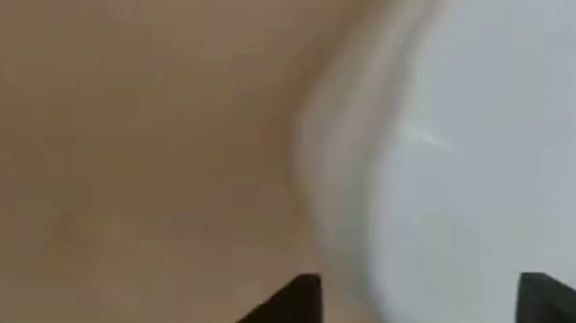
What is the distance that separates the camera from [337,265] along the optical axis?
0.610 feet

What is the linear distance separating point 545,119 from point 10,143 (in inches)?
6.08

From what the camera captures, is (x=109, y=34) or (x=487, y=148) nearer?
(x=109, y=34)

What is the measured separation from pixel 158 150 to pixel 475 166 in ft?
0.313

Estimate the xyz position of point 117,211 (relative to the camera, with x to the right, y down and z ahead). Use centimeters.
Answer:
(-4.4, 1.3, 17.3)

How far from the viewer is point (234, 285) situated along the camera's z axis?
0.181m

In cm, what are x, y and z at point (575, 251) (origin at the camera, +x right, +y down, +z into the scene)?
(9.7, 3.0, 20.2)

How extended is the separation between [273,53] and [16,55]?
0.209 ft

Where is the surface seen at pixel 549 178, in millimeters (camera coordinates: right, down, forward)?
(86, 5, 199)

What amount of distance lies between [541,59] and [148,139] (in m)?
0.121

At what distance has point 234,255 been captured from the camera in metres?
0.180

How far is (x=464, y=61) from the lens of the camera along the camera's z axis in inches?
7.50

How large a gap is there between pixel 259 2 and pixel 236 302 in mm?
83

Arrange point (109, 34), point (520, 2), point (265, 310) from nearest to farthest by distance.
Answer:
point (265, 310)
point (109, 34)
point (520, 2)

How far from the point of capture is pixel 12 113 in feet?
0.544

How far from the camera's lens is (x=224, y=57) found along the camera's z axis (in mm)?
173

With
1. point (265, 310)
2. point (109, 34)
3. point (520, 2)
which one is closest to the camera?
point (265, 310)

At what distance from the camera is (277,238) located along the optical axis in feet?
0.595

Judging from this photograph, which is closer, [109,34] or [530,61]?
[109,34]

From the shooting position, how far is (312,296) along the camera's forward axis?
94mm

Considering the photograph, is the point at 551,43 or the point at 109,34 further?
the point at 551,43

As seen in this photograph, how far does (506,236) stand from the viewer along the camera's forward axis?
198 mm

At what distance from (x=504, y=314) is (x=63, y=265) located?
0.437 feet
